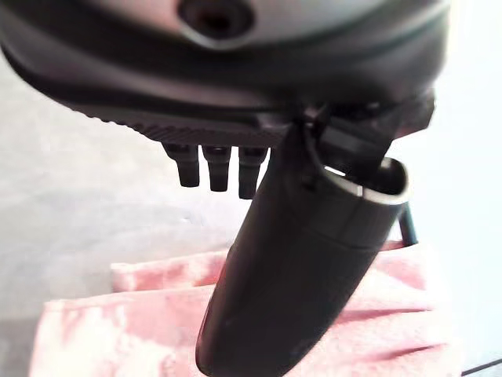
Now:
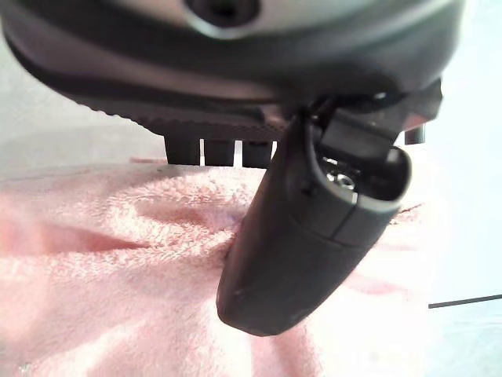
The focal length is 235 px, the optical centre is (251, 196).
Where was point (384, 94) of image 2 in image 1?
on the gripper
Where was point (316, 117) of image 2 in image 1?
on the gripper
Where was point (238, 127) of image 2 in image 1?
on the gripper
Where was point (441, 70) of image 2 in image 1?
on the gripper
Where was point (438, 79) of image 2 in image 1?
on the gripper
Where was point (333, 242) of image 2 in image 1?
moved
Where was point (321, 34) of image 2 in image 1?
on the gripper
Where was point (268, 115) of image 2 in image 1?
on the gripper
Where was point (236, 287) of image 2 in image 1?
on the gripper
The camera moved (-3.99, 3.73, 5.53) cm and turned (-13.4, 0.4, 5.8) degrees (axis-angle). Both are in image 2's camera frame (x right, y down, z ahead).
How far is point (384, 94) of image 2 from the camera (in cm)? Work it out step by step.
Same point in image 1: it moves with the camera, so can't triangulate
Depth by eye ≈ 5.6 cm
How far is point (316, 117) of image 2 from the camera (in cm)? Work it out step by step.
Same point in image 1: it moves with the camera, so can't triangulate
Depth by eye ≈ 6.5 cm
